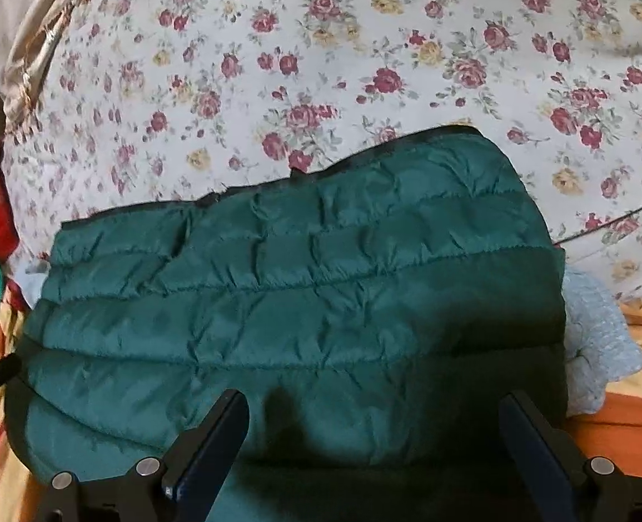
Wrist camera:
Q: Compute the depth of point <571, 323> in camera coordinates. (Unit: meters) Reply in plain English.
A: The z-distance from the camera to point <571, 323> is 0.178 meters.
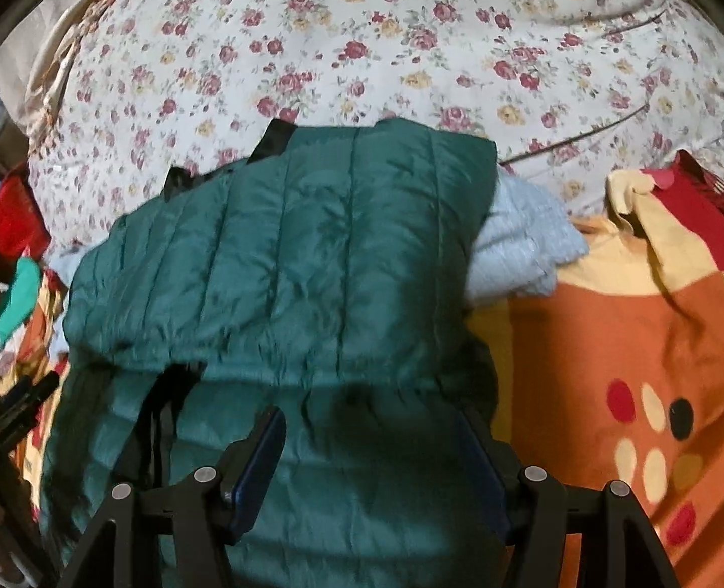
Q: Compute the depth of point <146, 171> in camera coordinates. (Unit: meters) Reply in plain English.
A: The z-distance from the camera to point <146, 171> is 0.357 meters.
